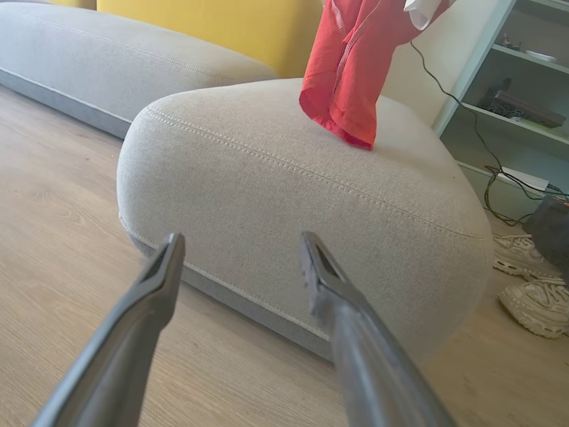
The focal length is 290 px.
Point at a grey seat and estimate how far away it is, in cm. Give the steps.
Position in the image: (288, 196)
Edges: (141, 112), (481, 295)
Size in the image = sqrt((481 - 141)^2 + (295 - 112)^2) = 386 px
Physical size: about 51.7 cm
Distance = focal length * physical size / size in the image = 290 * 51.7 / 386 = 38.8 cm
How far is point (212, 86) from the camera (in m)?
0.799
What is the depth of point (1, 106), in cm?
104.0
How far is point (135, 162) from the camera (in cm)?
44.3
